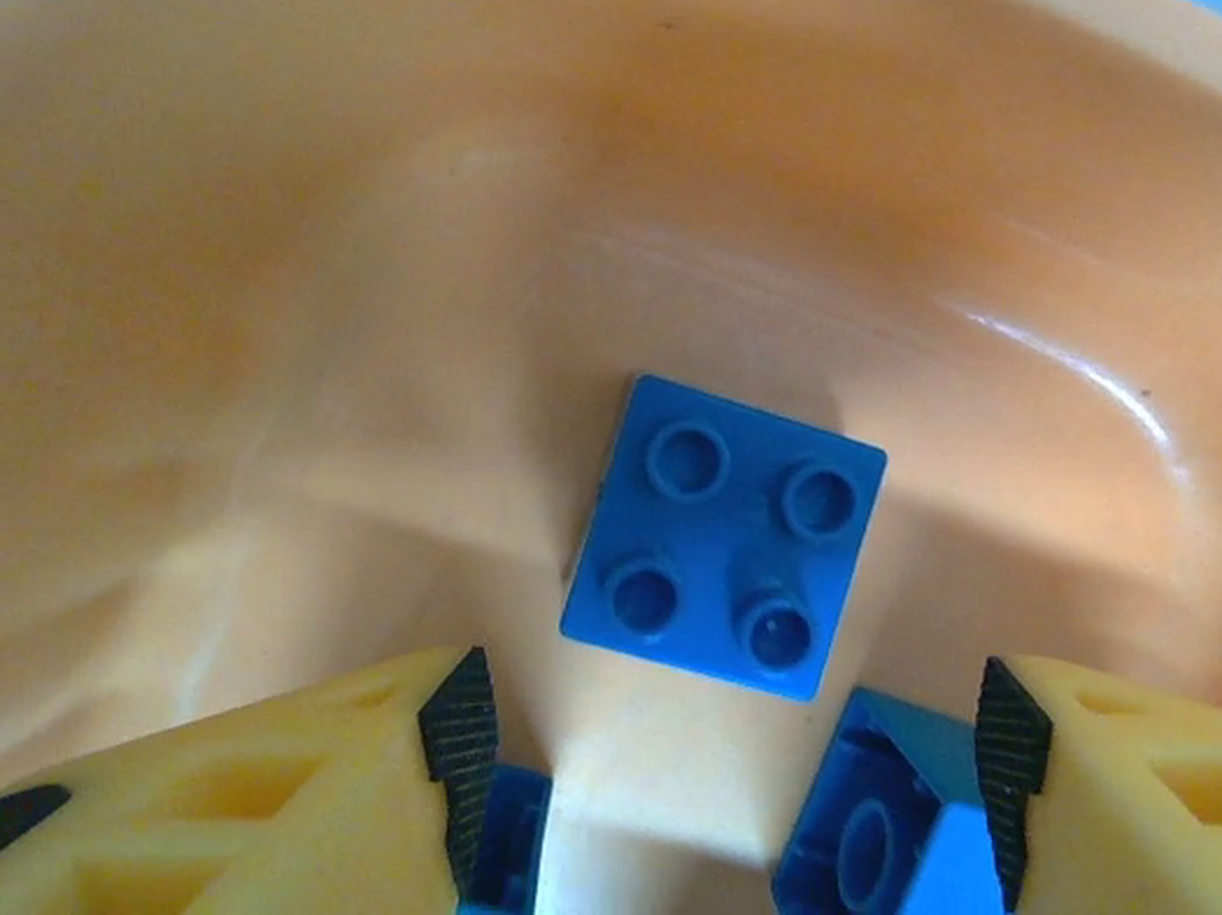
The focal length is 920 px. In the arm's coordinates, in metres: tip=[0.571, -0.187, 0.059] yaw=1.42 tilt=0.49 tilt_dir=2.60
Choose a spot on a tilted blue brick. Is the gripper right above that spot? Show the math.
Tilted blue brick: at (897, 834)
Where the gripper would land: (715, 659)
Offset right in the picture ≈ 0.021 m
Offset up in the picture ≈ -0.021 m
Picture right, in the arm's axes = (cos(yaw), sin(yaw)) = (cos(1.42), sin(1.42)) = (0.150, 0.989)
Picture up, in the arm's axes = (-sin(yaw), cos(yaw)) = (-0.989, 0.150)
Move = offset right × picture right + offset up × picture up = 0.021 × (0.150, 0.989) + (-0.021) × (-0.989, 0.150) = (0.024, 0.018) m
Target = tip + move = (0.571, -0.187) + (0.024, 0.018) = (0.595, -0.169) m
Distance to move = √(0.024² + 0.018²) = 0.030 m
Lined up (within 0.02 m)? 0.030 ≥ 0.02, so no
